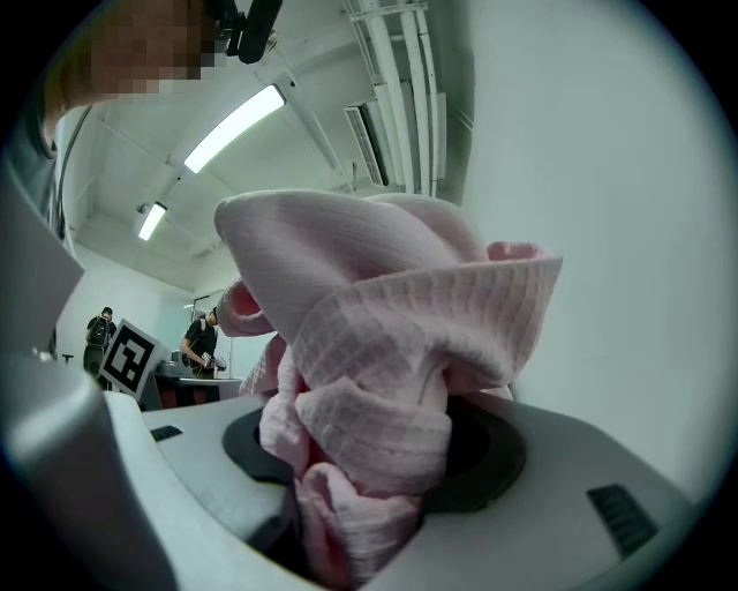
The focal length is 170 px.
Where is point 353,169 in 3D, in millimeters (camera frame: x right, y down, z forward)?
(-246, -1667, 2012)

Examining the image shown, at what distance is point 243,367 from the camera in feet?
7.676

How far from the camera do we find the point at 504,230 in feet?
3.205

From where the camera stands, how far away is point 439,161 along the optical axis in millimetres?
1333

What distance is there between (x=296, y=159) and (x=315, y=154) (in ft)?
0.896

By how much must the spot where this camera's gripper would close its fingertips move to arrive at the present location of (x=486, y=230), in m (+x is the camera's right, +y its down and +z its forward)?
(0.961, -0.594, 1.152)

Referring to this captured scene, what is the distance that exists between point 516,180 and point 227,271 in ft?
13.163

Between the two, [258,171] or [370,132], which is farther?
[258,171]

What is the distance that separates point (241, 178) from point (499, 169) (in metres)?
3.085

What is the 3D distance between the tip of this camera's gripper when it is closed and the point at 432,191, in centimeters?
202.1

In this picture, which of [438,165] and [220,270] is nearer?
[438,165]

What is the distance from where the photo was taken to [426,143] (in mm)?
1154

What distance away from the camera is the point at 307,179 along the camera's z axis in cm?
220.7

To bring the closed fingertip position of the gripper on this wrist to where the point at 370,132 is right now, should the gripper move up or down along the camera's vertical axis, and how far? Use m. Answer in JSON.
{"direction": "up", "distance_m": 1.452}

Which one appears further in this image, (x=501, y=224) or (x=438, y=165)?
(x=438, y=165)

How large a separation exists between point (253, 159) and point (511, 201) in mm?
2882

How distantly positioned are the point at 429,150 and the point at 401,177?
0.406 meters

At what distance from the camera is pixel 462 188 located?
152.4cm

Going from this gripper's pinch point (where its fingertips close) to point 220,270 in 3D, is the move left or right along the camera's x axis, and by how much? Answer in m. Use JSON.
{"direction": "left", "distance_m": 2.915}

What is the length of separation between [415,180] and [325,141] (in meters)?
1.236

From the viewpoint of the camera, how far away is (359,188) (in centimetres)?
233.7

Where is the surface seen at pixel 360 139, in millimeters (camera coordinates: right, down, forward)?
(-105, -1398, 1255)

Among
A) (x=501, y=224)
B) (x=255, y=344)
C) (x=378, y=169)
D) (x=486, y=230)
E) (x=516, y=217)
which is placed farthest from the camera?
(x=255, y=344)

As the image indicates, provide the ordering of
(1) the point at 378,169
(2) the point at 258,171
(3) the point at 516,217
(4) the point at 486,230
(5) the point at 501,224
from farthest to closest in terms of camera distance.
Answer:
(2) the point at 258,171 → (1) the point at 378,169 → (4) the point at 486,230 → (5) the point at 501,224 → (3) the point at 516,217

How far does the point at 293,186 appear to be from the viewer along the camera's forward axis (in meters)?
2.270

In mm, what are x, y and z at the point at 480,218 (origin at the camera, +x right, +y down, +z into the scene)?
(954, -671, 1322)

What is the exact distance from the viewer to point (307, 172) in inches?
82.69
